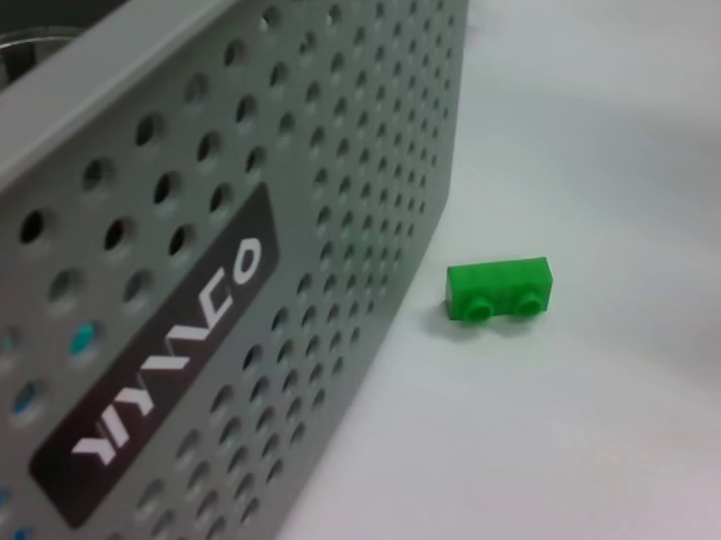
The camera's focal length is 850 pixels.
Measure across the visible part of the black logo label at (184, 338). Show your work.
Real size ≈ 5.7 cm
Opposite edges: (51, 498), (274, 232)
Size in the image = √((274 − 51)² + (498 − 232)²) = 347 px
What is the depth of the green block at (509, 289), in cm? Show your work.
Real size ≈ 3.2 cm
Opposite edges: (446, 296), (551, 286)
Size in the image = √((551 − 446)² + (296 − 286)²) = 105 px
Distance = focal length × real size / size in the image = 850 × 3.2 / 105 = 25.9 cm
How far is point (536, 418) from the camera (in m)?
0.243
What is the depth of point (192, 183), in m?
0.125
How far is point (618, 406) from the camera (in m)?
0.245
